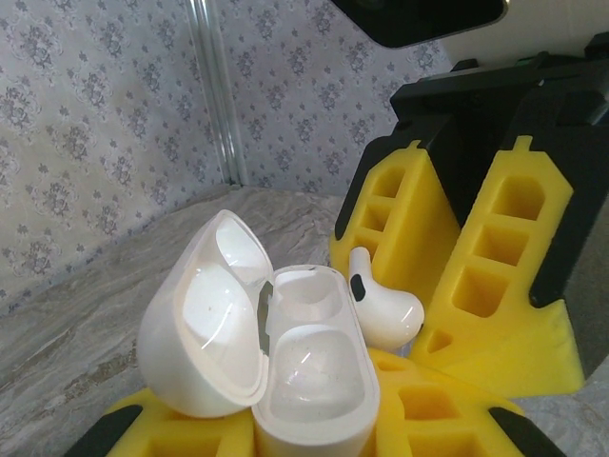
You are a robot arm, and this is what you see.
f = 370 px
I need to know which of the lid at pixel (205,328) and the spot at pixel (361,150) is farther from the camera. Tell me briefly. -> The spot at pixel (361,150).
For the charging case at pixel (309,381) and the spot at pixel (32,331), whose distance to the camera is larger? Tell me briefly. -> The spot at pixel (32,331), I'd say.
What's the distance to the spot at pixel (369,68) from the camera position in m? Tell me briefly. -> Roughly 0.626 metres from the viewpoint.
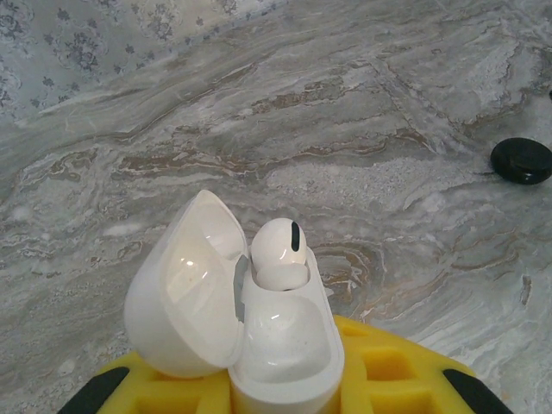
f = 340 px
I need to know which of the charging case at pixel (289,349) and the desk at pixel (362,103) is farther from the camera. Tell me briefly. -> The desk.
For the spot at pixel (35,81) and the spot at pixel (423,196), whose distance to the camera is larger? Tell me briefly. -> The spot at pixel (35,81), I'd say.
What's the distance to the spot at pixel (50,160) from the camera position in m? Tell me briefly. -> Roughly 0.362 metres from the viewpoint.
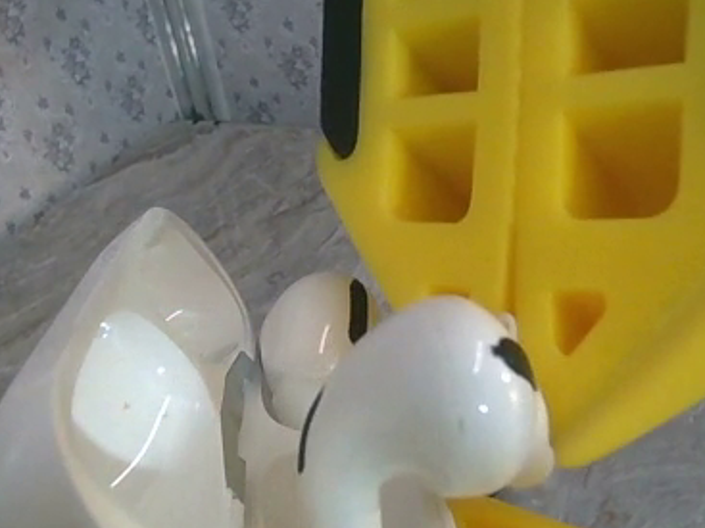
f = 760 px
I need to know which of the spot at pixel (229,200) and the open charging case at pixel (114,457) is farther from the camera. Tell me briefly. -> The spot at pixel (229,200).
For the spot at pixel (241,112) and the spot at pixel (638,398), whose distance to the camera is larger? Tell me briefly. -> The spot at pixel (241,112), I'd say.
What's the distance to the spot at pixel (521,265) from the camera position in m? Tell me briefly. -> Roughly 0.070 metres from the viewpoint.
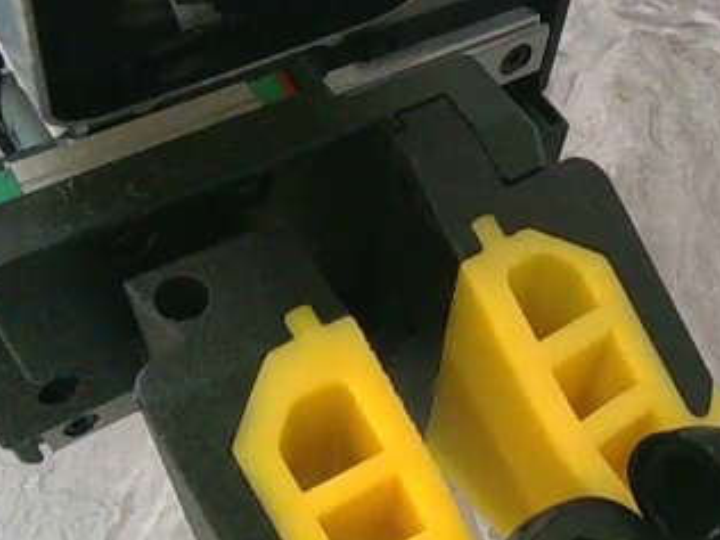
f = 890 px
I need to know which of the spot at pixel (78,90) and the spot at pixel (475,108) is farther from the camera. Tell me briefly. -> The spot at pixel (475,108).
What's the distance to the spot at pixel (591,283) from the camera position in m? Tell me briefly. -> Roughly 0.110 metres from the viewpoint.
